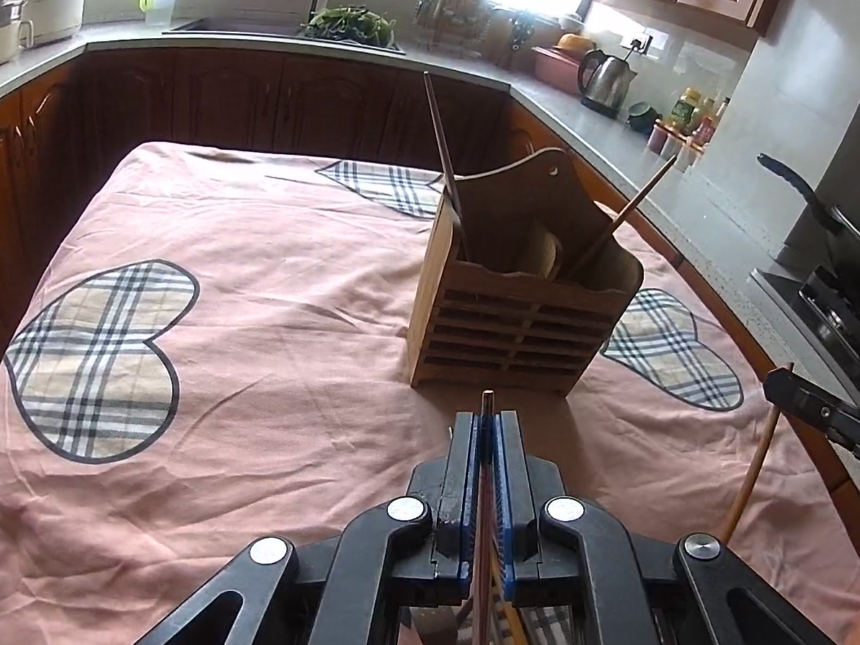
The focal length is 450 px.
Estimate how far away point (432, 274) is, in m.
0.306
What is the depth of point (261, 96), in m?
1.116
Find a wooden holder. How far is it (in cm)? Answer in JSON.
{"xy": [488, 323], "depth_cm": 31.2}
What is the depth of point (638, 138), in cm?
129.8
